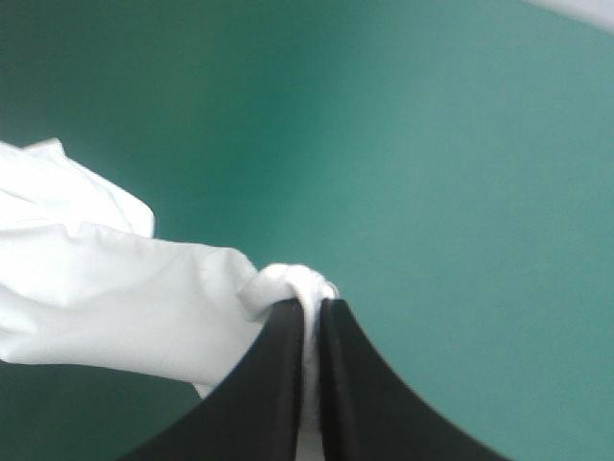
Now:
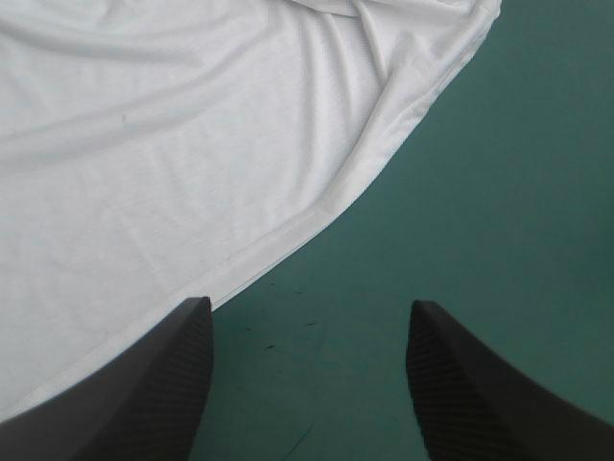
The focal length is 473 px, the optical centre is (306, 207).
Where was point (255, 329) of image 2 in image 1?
out of view
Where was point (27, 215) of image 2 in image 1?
out of view
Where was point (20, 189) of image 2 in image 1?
out of view
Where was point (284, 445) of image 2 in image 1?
out of view
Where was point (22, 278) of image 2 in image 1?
out of view
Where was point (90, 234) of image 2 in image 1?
out of view
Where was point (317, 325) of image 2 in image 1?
out of view
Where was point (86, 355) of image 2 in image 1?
out of view
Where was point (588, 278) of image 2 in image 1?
out of view
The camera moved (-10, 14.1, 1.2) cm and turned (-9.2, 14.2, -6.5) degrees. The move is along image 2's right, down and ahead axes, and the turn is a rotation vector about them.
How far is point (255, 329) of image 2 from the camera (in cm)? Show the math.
Same point in image 1: out of view, so can't triangulate
Depth ≈ 32.6 cm
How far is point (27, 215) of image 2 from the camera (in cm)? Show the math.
Same point in image 1: out of view, so can't triangulate
Depth ≈ 30.6 cm
